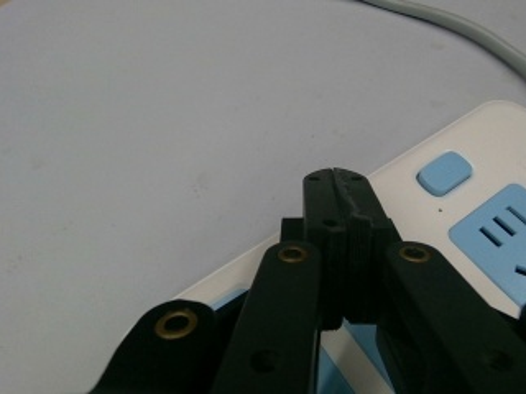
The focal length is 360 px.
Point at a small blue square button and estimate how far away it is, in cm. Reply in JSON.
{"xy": [446, 171], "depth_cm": 11.7}
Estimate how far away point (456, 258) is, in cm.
10.2
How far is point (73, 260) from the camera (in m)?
0.141
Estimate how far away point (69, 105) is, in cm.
18.6
